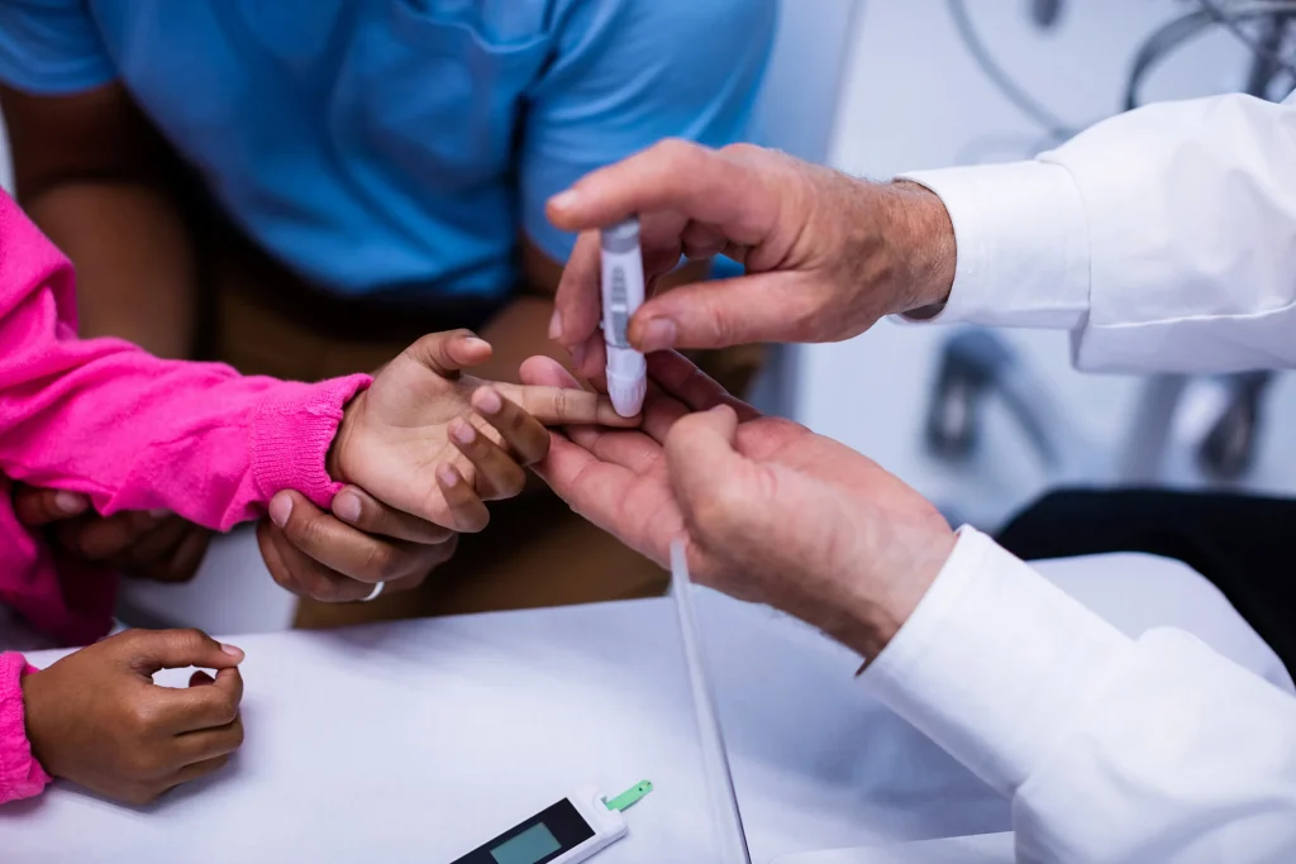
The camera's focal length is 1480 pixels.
1. From this photo, how wide is the white lancet pen at x=619, y=314?
17 millimeters
2. From the image, estimate how long the white lancet pen at x=619, y=314 really is.
93 millimeters
